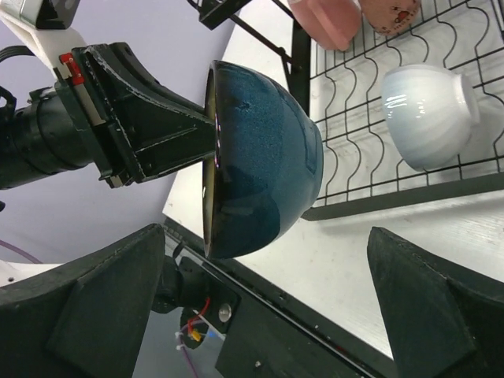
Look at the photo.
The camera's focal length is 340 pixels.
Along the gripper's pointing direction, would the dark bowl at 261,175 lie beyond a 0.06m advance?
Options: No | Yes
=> No
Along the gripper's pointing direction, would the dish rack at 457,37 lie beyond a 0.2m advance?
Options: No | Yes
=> Yes
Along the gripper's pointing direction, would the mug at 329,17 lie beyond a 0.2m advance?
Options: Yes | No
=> Yes
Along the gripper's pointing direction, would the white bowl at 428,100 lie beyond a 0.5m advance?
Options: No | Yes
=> No
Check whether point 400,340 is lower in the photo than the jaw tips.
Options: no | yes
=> yes
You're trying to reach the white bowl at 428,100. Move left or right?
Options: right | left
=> right
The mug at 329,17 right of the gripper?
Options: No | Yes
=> Yes
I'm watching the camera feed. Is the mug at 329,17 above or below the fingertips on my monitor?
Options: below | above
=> above
